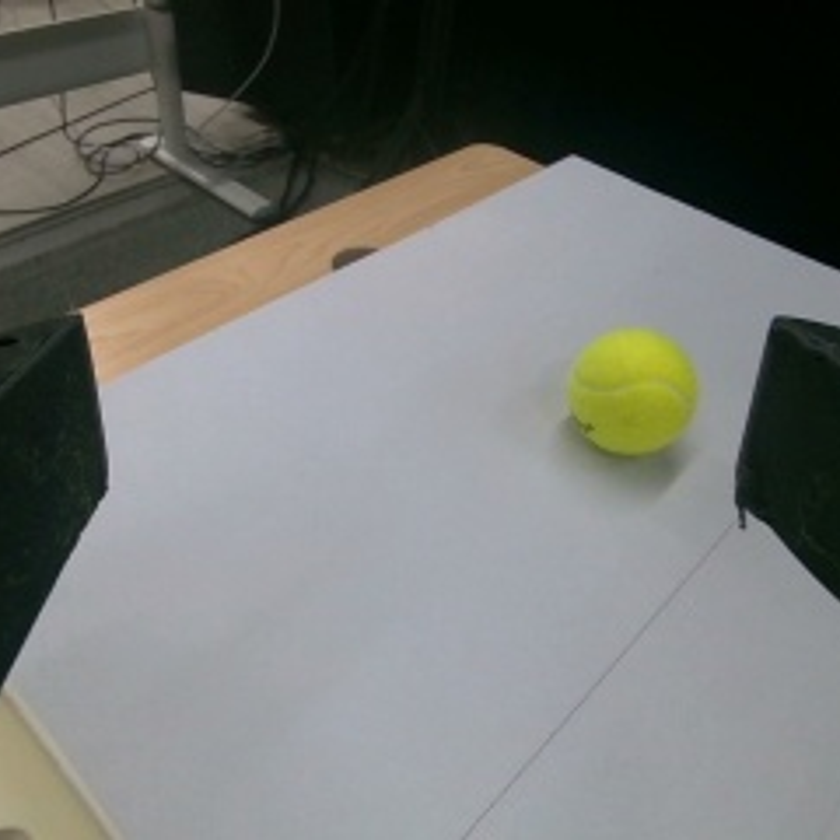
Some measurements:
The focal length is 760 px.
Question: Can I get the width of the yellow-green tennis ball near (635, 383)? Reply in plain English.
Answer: 6.2cm

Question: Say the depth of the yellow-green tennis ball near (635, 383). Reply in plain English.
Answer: That's 37.7cm.

